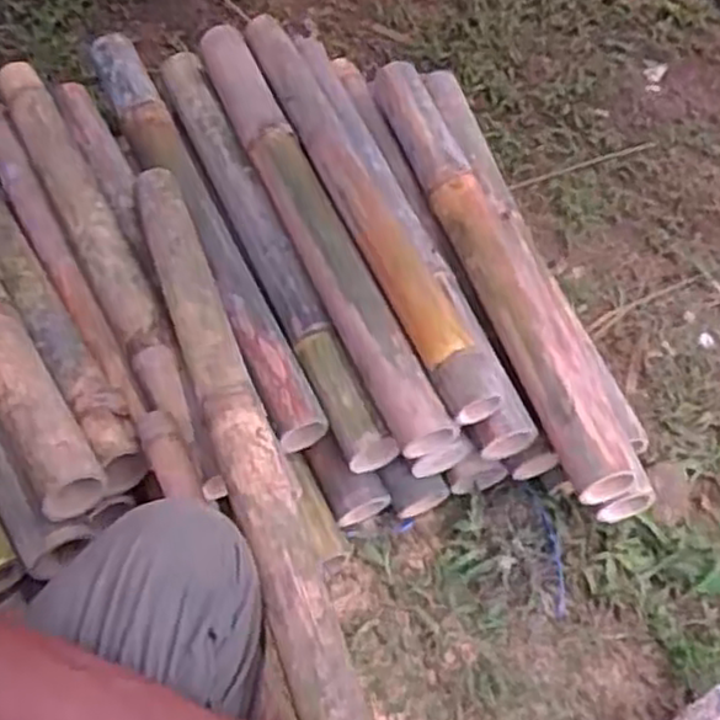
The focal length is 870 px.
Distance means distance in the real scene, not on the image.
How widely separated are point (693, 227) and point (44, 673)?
1.009m

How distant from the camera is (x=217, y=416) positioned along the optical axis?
2.339ft

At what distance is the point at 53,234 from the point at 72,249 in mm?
35

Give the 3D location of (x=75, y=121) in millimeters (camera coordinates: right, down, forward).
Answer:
(-332, -279, 993)

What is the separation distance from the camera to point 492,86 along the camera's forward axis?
131.8cm

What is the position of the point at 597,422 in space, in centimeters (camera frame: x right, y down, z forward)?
(21.7, 5.7, 81.2)

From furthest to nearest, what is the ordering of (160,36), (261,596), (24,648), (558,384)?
(160,36) > (558,384) > (261,596) > (24,648)

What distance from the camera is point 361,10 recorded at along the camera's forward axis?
4.547 feet

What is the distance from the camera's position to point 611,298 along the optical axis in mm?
1104

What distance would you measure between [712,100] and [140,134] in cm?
88.0

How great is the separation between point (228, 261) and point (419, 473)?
315mm

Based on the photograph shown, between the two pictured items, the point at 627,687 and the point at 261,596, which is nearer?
the point at 261,596

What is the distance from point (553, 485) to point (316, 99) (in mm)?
515

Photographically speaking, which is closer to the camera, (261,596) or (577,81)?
(261,596)

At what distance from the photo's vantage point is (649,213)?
1197 mm

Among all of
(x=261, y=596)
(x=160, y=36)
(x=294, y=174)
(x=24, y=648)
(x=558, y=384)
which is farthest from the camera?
(x=160, y=36)

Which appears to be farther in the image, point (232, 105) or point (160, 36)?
point (160, 36)

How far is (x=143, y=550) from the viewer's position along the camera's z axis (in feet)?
1.898

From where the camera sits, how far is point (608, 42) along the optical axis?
55.94 inches

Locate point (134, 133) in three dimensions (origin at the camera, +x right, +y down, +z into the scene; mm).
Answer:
(-272, -274, 1032)

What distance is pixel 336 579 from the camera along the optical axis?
0.883 m

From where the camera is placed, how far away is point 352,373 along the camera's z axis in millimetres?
863

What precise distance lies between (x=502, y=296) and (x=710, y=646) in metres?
0.394
